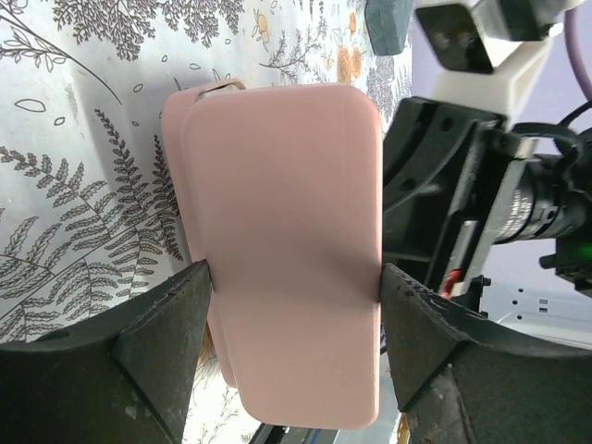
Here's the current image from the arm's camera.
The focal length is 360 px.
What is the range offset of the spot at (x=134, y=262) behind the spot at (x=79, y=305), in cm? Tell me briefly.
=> About 2 cm further away.
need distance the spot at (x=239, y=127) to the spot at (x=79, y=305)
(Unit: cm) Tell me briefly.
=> 9 cm
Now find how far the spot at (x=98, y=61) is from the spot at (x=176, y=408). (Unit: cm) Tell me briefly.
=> About 12 cm apart.
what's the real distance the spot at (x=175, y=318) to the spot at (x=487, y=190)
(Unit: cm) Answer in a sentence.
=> I get 16 cm.
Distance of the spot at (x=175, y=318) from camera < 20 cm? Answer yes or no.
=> Yes
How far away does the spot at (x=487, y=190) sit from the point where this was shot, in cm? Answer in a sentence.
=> That's 18 cm.
